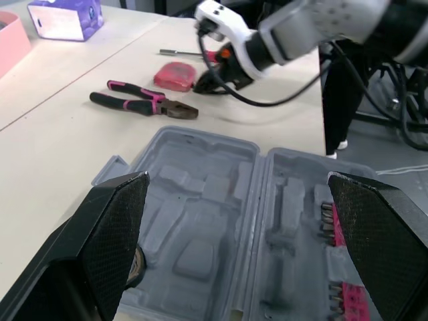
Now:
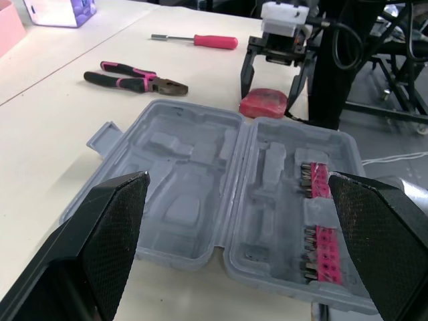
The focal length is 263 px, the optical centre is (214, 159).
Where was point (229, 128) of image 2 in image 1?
[242, 158]
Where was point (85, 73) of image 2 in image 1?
[91, 94]
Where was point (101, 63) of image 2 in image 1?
[108, 82]
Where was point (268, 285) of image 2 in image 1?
out of view
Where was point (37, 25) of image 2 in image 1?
[43, 39]
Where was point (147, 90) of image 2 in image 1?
[155, 113]
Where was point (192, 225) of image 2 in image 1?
[206, 279]
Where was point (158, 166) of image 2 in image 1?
[168, 206]
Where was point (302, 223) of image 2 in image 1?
[326, 276]
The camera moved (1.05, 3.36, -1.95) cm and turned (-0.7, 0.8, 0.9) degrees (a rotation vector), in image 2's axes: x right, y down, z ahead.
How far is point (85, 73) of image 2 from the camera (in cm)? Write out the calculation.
Match in image 1: (91, 94)
Lens distortion: small
Without the rotation = (91, 94) rotated by (0.7, -0.8, -0.9) degrees = (85, 92)
Shift in y = 92 - 73 = 19 px
Pixels from centre = 92 - 159 = -67 px
Depth = (focal length · move down - pixels from centre · move ahead) / shift = (263 · 3.36 - (-67) · (-1.95)) / 19 = (883.68 - 130.65) / 19 = 753.03 / 19 = 39.6 cm
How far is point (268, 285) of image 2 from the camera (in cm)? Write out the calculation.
Match in image 1: out of view, so can't triangulate
Estimated depth ≈ 17.4 cm
